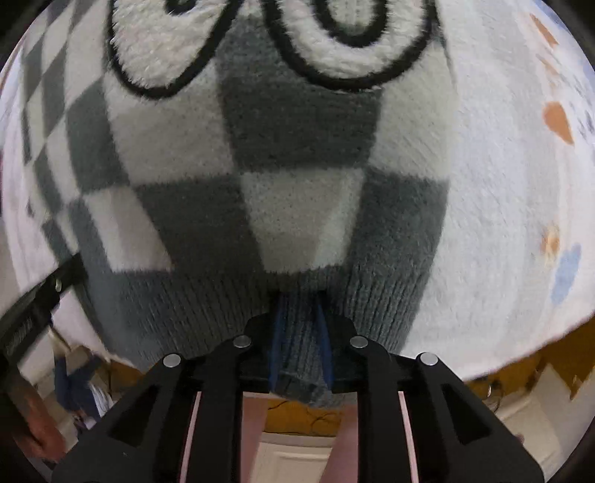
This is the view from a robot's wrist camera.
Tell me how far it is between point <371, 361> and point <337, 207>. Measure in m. approximately 0.061 meters
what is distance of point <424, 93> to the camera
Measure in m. approximately 0.067 meters
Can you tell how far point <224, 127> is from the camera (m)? approximately 0.080 meters
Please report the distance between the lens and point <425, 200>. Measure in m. approximately 0.089 meters
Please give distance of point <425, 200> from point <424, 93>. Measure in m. approximately 0.047 meters
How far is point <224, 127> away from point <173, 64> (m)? approximately 0.044 meters
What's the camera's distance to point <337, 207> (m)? approximately 0.093 meters
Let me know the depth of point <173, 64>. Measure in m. approximately 0.067 meters
